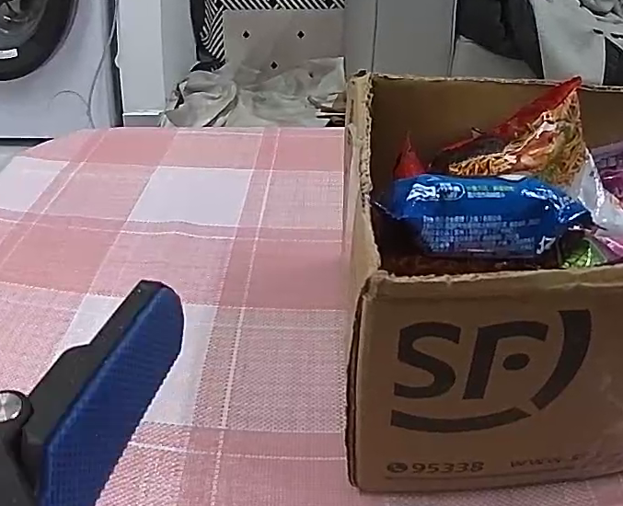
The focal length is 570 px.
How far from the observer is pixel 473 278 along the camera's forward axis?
0.542 ft

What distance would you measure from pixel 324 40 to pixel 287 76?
9.45 inches

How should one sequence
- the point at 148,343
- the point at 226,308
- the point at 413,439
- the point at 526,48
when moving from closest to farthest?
the point at 148,343 → the point at 413,439 → the point at 226,308 → the point at 526,48

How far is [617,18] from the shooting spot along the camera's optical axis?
1.61 metres

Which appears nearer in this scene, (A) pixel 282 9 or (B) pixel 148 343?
(B) pixel 148 343

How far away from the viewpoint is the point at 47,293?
0.36 metres

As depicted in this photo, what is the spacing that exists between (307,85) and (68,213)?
6.565 feet

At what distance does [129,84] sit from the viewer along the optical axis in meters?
1.87

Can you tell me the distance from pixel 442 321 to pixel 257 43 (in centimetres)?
246.9

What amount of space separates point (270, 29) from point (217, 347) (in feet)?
7.59

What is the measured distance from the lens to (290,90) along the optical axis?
230.5 cm

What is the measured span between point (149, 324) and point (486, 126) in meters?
0.28

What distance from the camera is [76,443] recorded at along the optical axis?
0.271 feet

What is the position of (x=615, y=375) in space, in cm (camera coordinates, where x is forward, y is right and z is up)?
(18.9, 11.0, -5.2)

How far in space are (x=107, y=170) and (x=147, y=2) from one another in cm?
145.2

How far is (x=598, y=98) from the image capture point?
1.039 ft

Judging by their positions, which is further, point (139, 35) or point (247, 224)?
point (139, 35)

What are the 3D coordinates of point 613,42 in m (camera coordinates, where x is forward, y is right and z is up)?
(1.498, 0.936, 0.633)

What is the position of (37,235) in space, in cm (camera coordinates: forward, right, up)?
(42.3, -22.2, 0.3)

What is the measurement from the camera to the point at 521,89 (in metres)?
0.32

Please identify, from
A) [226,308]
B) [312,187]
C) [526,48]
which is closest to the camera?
[226,308]

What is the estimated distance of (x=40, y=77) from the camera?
178.6cm

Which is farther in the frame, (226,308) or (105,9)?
(105,9)
